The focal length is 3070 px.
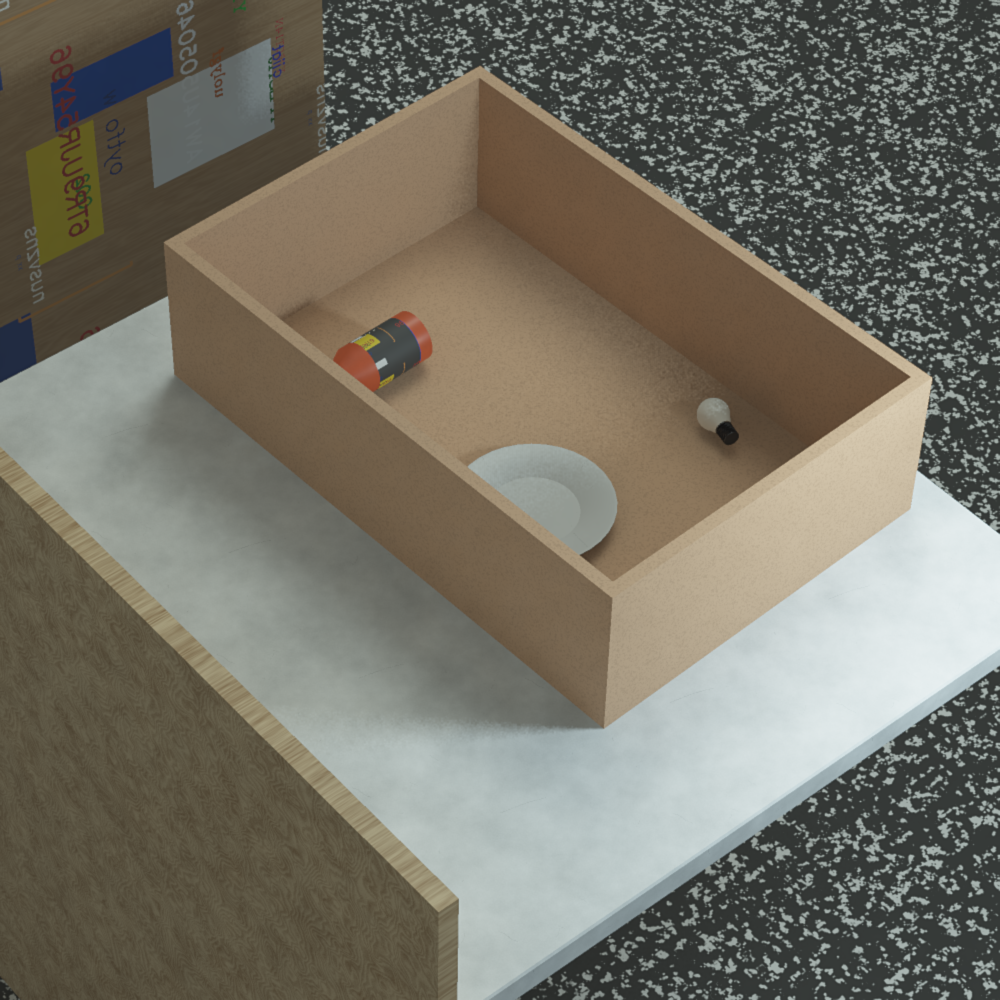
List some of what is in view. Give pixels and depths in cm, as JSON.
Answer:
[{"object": "bulb", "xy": [717, 419], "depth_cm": 291.8}]

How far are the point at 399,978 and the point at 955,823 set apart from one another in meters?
1.253

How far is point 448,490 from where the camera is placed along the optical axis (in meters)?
2.686

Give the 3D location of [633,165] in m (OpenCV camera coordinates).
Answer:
(0.189, -0.474, 4.357)

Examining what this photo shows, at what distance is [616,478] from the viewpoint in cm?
289.6

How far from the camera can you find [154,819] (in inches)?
107.67

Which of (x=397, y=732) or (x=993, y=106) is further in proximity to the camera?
(x=993, y=106)

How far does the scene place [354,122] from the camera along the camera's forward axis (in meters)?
4.412

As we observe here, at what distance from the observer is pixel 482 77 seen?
304.5 cm

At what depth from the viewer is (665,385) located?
2.985 metres

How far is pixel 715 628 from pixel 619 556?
0.459 feet

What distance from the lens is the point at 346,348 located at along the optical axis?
2.939m

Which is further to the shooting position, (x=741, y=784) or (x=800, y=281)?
(x=800, y=281)

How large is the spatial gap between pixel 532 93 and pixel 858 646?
1873 mm

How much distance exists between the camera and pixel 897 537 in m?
2.854

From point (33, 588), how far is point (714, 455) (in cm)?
66.2

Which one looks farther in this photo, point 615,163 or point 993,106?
point 993,106

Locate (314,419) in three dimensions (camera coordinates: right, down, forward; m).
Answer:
(-0.170, -0.074, 2.811)
